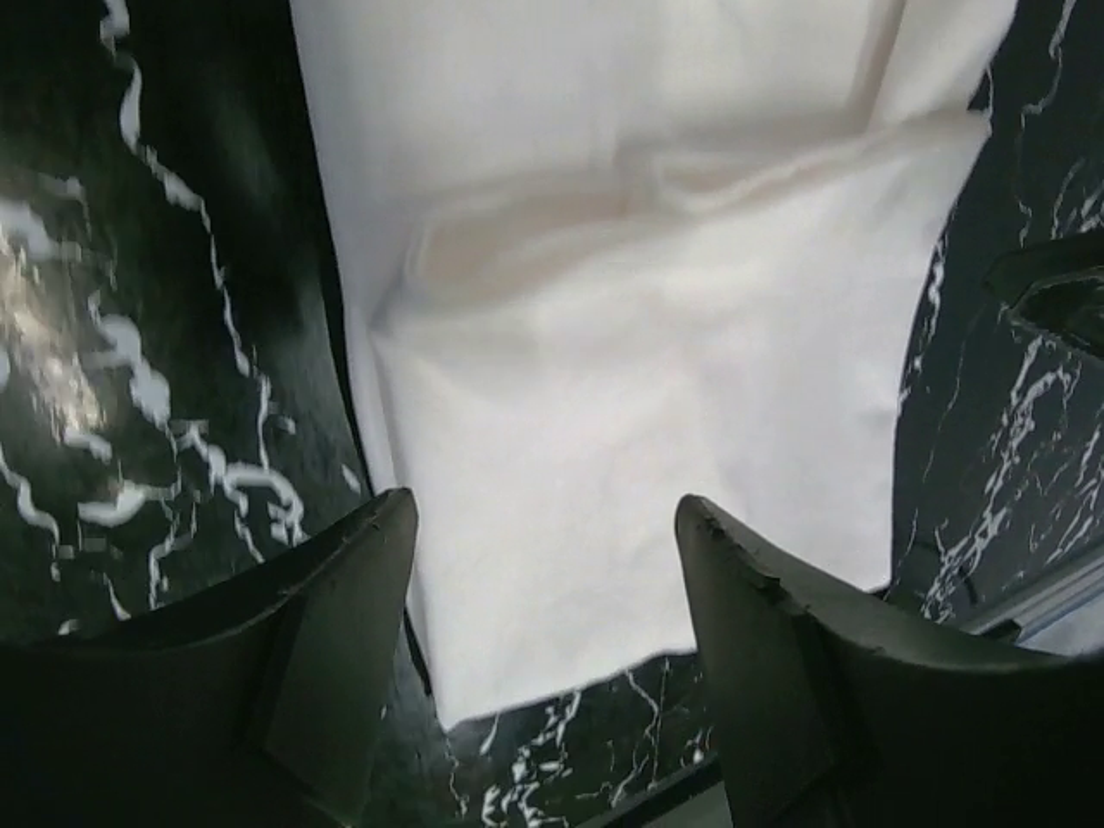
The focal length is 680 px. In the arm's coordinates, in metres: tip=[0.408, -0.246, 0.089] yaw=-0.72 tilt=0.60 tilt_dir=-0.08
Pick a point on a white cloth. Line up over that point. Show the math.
White cloth: at (630, 332)
Where the gripper would land: (457, 404)
Gap right in the picture ≈ 0.053 m
Gap up in the picture ≈ 0.015 m
Picture right, in the arm's axes = (cos(yaw), sin(yaw)) = (cos(-0.72), sin(-0.72)) = (0.752, -0.659)
Picture up, in the arm's axes = (-sin(yaw), cos(yaw)) = (0.659, 0.752)
Move = gap right × picture right + gap up × picture up = 0.053 × (0.752, -0.659) + 0.015 × (0.659, 0.752) = (0.050, -0.024) m
Target = tip + move = (0.408, -0.246) + (0.050, -0.024) = (0.458, -0.270) m
Length of the move = √(0.050² + (-0.024)²) = 0.055 m
Lined up already (within 0.02 m)? 0.055 ≥ 0.02, so no
